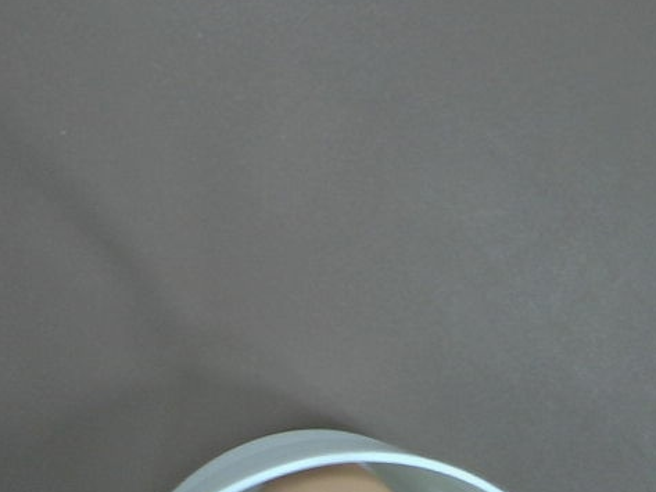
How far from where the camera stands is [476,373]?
0.628 feet

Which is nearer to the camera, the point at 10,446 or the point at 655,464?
the point at 10,446

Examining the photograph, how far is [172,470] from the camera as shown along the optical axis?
17.3cm

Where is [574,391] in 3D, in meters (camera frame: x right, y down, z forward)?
(0.073, 0.043, 0.200)

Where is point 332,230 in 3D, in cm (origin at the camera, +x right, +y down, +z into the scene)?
(0.1, -0.4, 17.8)

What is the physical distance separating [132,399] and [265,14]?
108mm

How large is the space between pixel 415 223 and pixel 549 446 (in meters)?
0.079

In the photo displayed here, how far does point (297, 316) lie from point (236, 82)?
65 mm

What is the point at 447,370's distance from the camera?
0.621ft

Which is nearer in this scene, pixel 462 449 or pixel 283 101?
pixel 283 101

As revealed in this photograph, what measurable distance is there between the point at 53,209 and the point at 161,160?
0.098 feet

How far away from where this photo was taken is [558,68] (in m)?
0.189

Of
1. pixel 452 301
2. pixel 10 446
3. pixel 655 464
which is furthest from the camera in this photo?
pixel 655 464

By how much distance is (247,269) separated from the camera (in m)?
0.173

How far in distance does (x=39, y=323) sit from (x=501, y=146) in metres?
0.135

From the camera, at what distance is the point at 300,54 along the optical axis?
0.171 metres

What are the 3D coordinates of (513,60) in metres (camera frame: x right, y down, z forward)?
(0.053, -0.053, 0.186)

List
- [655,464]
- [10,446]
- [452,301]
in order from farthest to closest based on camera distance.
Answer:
[655,464] > [452,301] > [10,446]

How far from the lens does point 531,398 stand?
0.196 metres

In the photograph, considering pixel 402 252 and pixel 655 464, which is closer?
pixel 402 252

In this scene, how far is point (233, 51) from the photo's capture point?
167 mm

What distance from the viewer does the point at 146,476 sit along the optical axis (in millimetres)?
171

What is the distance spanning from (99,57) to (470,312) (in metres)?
0.123
